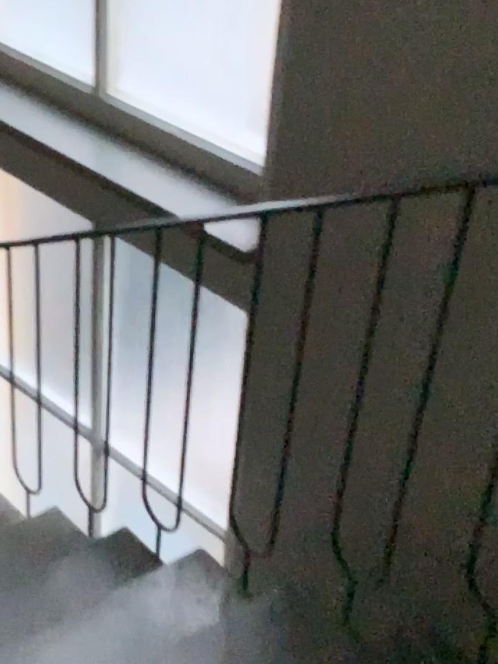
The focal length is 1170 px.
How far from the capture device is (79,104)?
10.8 ft

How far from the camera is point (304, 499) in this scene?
8.50 feet

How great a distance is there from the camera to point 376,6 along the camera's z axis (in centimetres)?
220

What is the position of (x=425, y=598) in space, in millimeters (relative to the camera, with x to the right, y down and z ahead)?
(396, 600, 2676)

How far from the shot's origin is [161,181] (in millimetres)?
3013

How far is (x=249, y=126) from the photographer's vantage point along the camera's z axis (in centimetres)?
285

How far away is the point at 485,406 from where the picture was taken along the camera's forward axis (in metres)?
2.39

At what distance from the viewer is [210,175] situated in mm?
2990

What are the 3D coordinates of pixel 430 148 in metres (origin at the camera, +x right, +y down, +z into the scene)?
(0.34, -0.34, 2.24)

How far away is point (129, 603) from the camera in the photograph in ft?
8.22

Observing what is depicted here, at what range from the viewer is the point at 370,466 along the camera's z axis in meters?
2.64

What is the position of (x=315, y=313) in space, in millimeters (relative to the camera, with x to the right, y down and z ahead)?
(146, -42, 2604)
